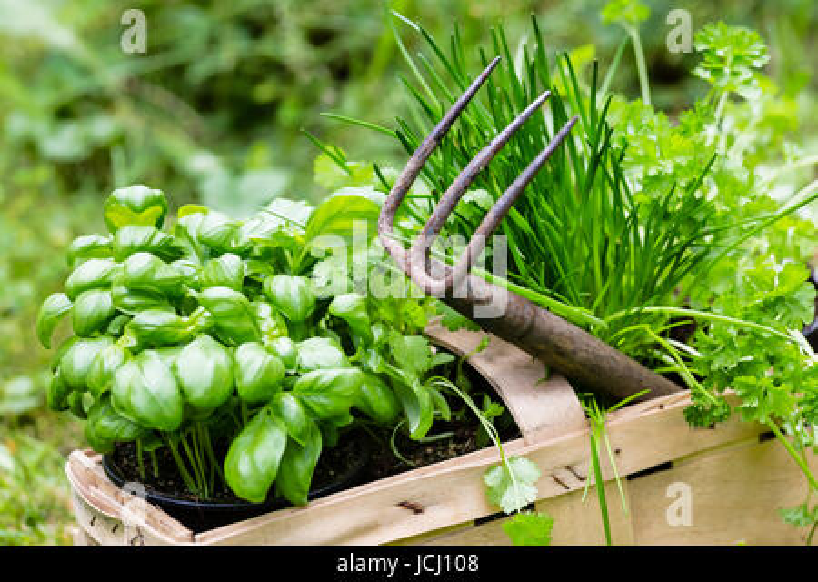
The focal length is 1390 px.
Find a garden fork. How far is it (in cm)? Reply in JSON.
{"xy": [477, 290], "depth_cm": 69.8}
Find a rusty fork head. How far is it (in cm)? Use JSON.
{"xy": [457, 191], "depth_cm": 69.4}
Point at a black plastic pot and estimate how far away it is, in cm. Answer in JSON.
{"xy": [242, 510], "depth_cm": 71.4}
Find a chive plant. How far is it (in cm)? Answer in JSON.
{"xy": [569, 193], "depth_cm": 78.9}
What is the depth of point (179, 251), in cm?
76.8
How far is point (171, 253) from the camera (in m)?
0.763
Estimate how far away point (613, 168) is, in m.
0.765
